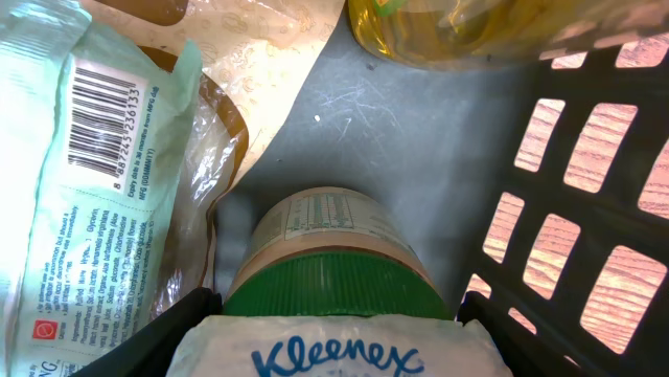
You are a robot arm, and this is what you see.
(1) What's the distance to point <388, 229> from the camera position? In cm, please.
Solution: approx. 11.1 cm
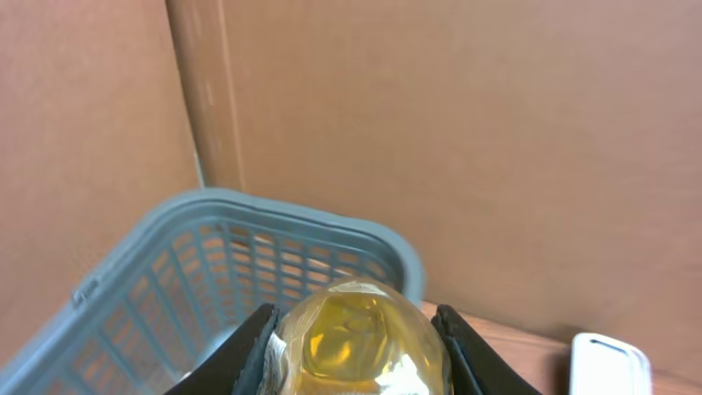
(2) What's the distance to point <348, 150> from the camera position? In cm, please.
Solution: approx. 54.5 cm
